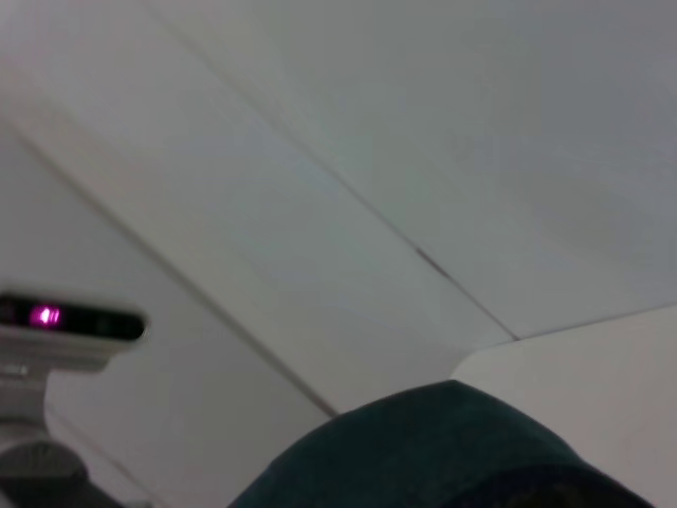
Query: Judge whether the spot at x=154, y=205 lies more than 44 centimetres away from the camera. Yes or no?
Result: Yes.
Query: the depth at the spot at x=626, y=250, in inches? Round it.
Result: 18
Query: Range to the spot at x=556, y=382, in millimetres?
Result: 567
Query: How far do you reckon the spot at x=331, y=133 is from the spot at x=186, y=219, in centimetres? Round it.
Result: 50
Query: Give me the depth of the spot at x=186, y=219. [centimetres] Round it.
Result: 104
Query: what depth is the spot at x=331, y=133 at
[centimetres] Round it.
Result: 60
